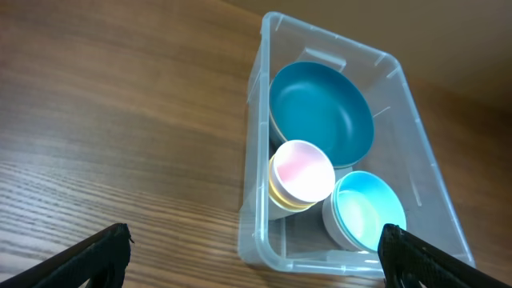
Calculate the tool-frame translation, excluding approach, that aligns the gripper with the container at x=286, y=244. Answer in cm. Right: 4.3 cm, down: 22.6 cm
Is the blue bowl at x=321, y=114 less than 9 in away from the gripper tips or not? No
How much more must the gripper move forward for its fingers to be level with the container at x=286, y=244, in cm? 20.5 cm
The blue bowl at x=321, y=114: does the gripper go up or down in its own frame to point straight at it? Down
